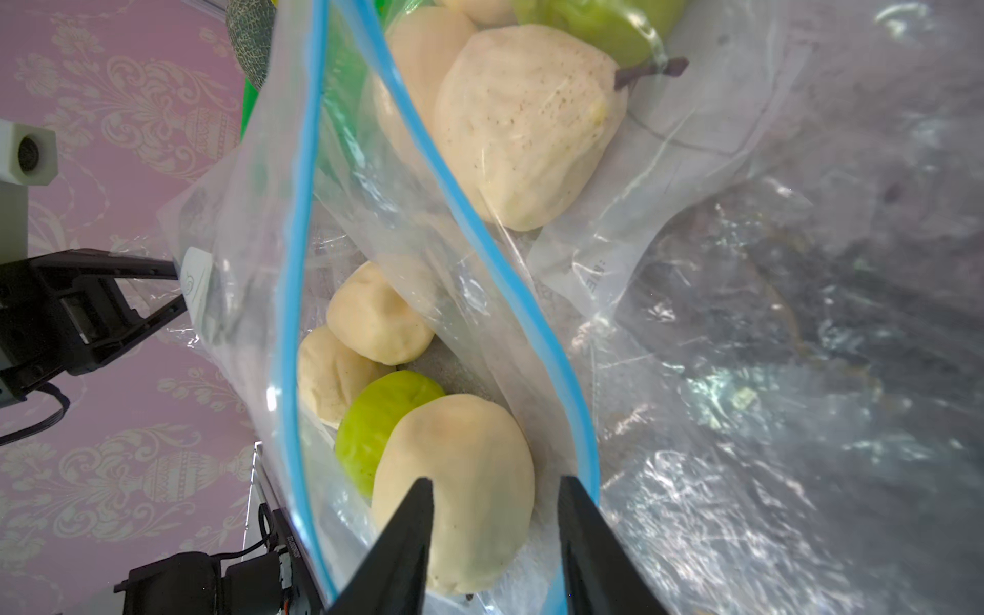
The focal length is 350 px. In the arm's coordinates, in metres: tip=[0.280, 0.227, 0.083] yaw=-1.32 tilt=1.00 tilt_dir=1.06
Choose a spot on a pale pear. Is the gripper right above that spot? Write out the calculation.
Pale pear: at (458, 478)
Going straight down, the gripper lands at: (625, 454)
Offset right in the picture: about -0.040 m
Offset up in the picture: about -0.006 m
Picture right, in the arm's axes = (cos(yaw), sin(yaw)) = (cos(-1.32), sin(-1.32)) = (0.248, -0.969)
Picture up, in the arm's axes = (-sin(yaw), cos(yaw)) = (0.969, 0.248)
Move = offset right * picture right + offset up * picture up = -0.040 * (0.248, -0.969) + (-0.006) * (0.969, 0.248) = (-0.016, 0.037) m
Goal = tip + move = (0.280, 0.227) + (-0.016, 0.037) = (0.264, 0.264) m
Length of the move = sqrt((-0.016)^2 + 0.037^2) = 0.040 m
Lined up (within 0.02 m)? 0.040 >= 0.02, so no
